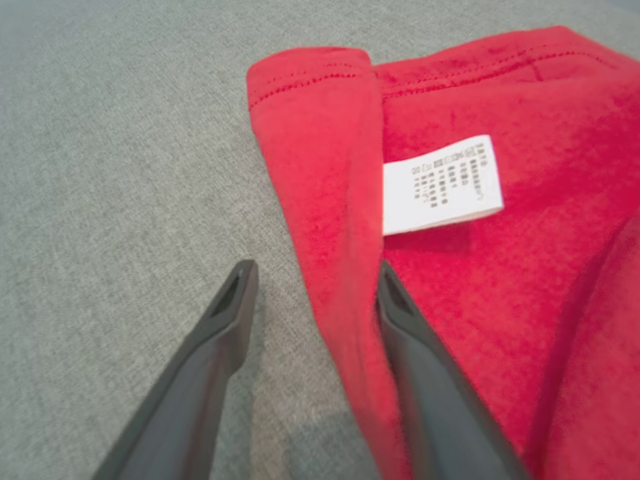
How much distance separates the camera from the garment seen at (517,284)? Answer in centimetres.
11.3 cm, roughly.
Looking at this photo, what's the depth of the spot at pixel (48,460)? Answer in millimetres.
97 mm.
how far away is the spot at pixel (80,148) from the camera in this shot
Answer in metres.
Estimated at 0.163 m.
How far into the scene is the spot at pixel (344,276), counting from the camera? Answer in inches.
Close to 4.2 in.
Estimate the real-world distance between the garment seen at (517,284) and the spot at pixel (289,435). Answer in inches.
About 3.3 in apart.
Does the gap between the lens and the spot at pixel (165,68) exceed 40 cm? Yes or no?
no
